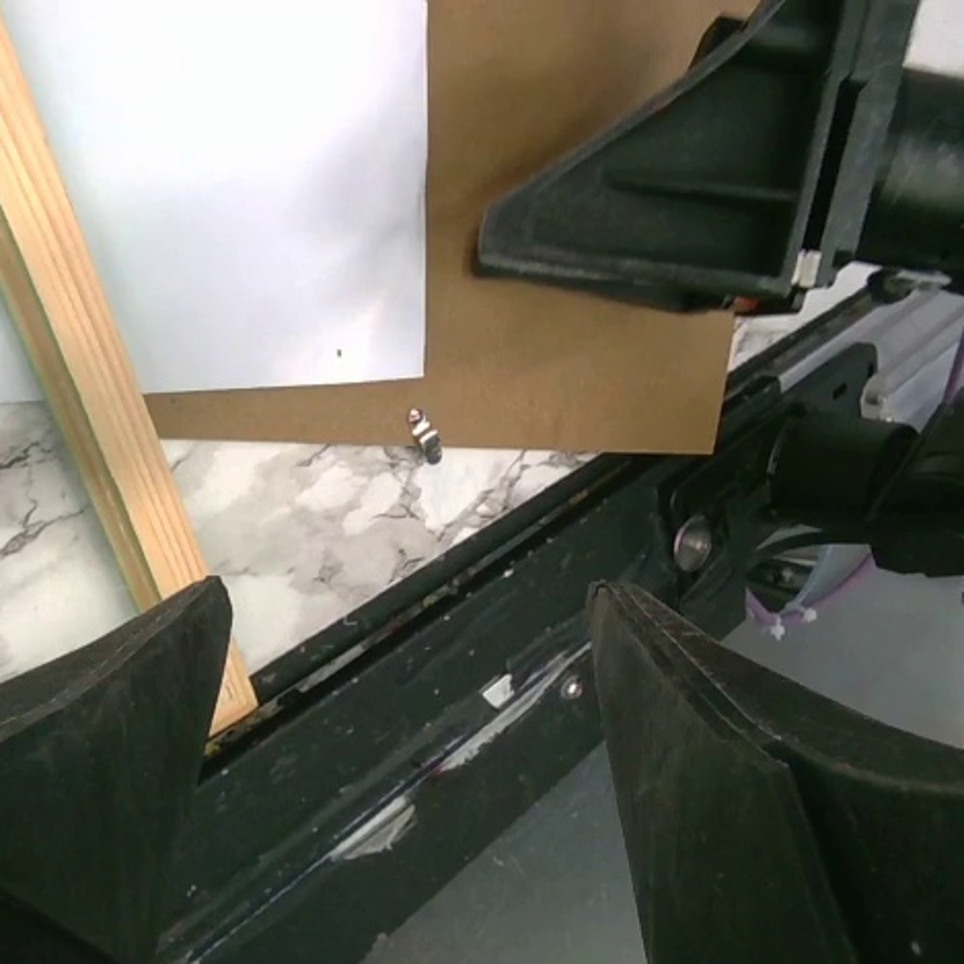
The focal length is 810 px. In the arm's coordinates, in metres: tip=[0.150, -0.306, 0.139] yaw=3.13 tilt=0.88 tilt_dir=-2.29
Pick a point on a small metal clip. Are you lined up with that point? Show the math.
Small metal clip: pixel (424, 432)
Where the gripper would land if lowered vertically: (173, 486)
Offset right in the image ≈ 0.091 m
Offset up in the image ≈ 0.008 m
Image right, in the arm's axes = (cos(yaw), sin(yaw)) = (cos(3.13), sin(3.13)) = (-1.000, 0.012)
Image up, in the arm's axes = (-sin(yaw), cos(yaw)) = (-0.012, -1.000)
Move = offset right × image right + offset up × image up = 0.091 × (-1.000, 0.012) + 0.008 × (-0.012, -1.000) = (-0.091, -0.007) m
New position = tip + move = (0.150, -0.306) + (-0.091, -0.007) = (0.059, -0.313) m
Distance to move = √((-0.091)² + (-0.007)²) = 0.091 m
Lined up (within 0.02 m)? 0.091 ≥ 0.02, so no
